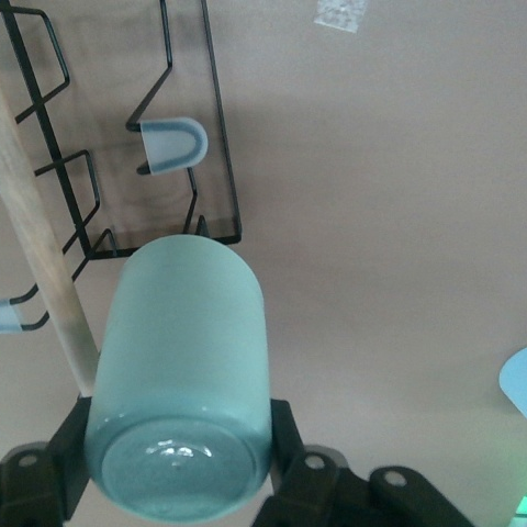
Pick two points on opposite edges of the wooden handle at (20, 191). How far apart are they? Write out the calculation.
Real span ≈ 1.5 cm
Edge pixels: (1, 199), (36, 185)
Span in the image = √((36 − 1)² + (199 − 185)²) = 38 px
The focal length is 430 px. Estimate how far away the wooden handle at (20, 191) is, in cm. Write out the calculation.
Distance = focal length × real span ÷ span in the image = 430 × 1.5 ÷ 38 = 17.0 cm
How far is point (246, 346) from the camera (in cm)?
14.9
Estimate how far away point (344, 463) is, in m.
0.128
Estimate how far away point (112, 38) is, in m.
0.283
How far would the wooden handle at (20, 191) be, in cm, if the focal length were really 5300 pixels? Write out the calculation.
Distance = focal length × real span ÷ span in the image = 5300 × 1.5 ÷ 38 = 209.2 cm
